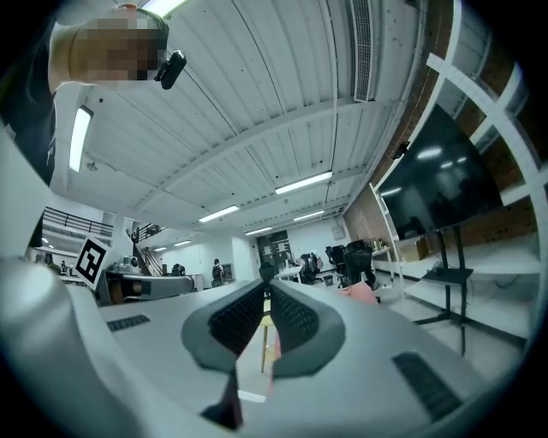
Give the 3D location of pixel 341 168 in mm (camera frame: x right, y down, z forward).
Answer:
(1771, -1218, 2777)

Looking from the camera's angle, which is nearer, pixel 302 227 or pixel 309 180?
pixel 309 180

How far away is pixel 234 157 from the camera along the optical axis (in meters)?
2.00

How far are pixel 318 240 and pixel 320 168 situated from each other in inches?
107.91

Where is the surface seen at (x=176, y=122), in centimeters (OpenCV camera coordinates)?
(-112.6, -119.2, 117.3)

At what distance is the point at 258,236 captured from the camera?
485.4 centimetres

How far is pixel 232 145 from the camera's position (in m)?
1.58

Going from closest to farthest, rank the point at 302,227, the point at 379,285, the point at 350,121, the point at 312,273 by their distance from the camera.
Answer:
the point at 350,121, the point at 379,285, the point at 312,273, the point at 302,227

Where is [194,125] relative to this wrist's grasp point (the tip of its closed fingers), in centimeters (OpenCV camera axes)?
(-92.2, -124.6, 119.1)

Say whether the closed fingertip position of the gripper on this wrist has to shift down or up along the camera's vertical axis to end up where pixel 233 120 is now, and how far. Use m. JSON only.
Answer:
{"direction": "up", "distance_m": 1.317}

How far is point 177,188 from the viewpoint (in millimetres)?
2334

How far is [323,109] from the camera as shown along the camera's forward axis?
124.1 cm

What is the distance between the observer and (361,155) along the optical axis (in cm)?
233.6

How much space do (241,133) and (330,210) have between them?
4259 millimetres

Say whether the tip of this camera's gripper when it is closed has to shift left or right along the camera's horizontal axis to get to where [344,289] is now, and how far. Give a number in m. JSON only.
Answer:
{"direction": "right", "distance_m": 0.525}

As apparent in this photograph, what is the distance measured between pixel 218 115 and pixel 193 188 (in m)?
1.68

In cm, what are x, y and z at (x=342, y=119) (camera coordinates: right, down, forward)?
(111.5, -150.9, 150.7)

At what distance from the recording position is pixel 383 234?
2612 millimetres

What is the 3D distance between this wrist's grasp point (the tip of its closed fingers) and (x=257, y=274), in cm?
477.6

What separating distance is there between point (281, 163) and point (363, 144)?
5.680 feet

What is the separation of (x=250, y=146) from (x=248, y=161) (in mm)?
318

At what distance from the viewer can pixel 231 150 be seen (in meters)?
1.65

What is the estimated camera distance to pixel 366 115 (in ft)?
4.56

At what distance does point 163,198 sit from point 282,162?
2.64 m

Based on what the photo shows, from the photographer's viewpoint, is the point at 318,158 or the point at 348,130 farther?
the point at 318,158

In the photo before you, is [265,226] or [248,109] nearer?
[248,109]

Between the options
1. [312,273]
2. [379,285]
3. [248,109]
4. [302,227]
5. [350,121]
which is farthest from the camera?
[302,227]
